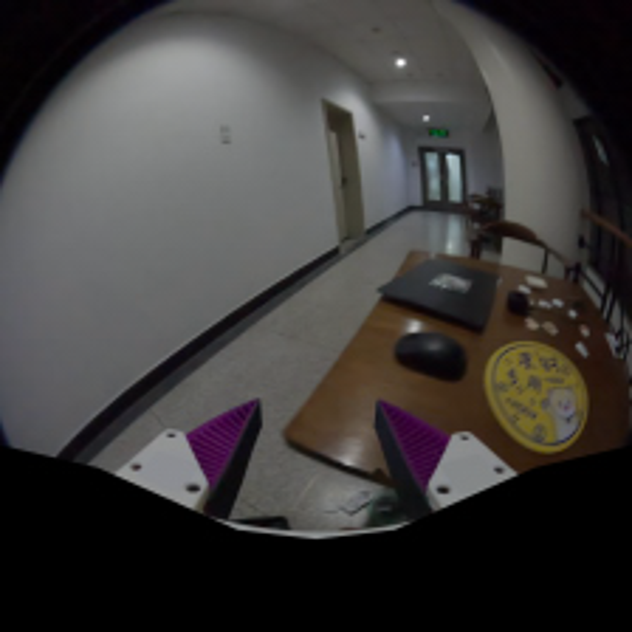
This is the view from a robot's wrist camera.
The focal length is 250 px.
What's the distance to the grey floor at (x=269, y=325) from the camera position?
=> 192.5 cm
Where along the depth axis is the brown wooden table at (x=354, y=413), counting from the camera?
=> 26.9 cm
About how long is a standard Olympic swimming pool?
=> A standard Olympic swimming pool is 50 metres long.
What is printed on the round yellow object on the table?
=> Dark characters and a pale cartoon animal
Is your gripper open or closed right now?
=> My gripper is open.
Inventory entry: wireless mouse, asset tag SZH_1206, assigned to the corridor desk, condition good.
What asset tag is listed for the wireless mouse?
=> The asset tag listed is SZH_1206.
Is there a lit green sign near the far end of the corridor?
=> Yes, there is.
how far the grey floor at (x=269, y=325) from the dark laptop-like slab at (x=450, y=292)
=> 160.4 cm
